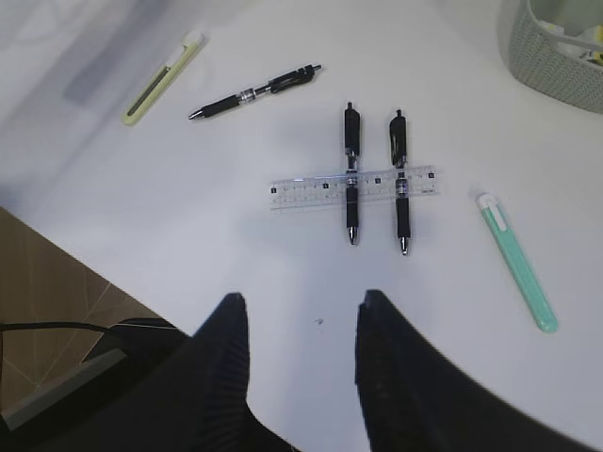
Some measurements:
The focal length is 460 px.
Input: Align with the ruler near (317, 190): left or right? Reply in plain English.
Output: To reach the ruler near (317, 190), the hand has to go right.
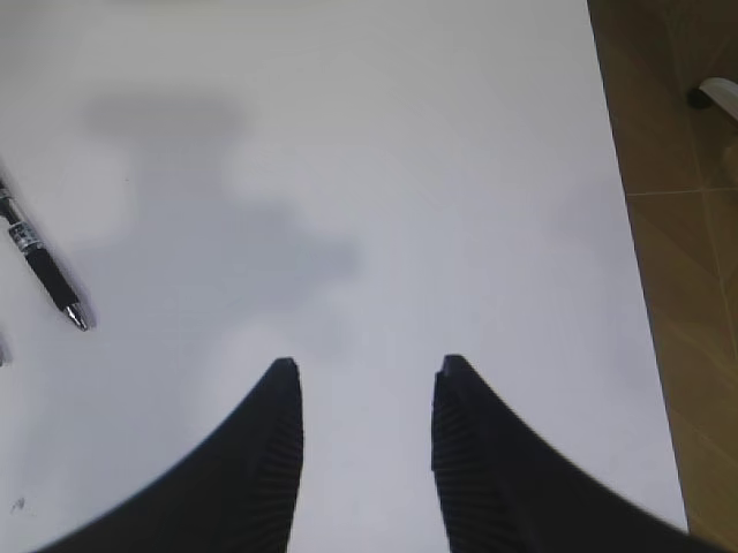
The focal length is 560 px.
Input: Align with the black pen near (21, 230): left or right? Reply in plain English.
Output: To reach the black pen near (21, 230), the hand has to go left.
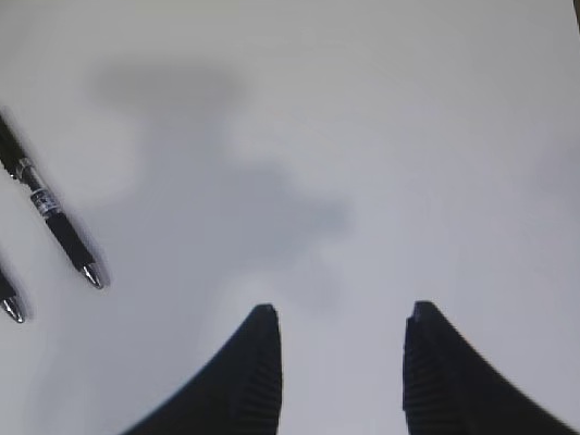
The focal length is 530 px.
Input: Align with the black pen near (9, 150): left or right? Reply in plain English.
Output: To reach the black pen near (9, 150), the hand has to go left.
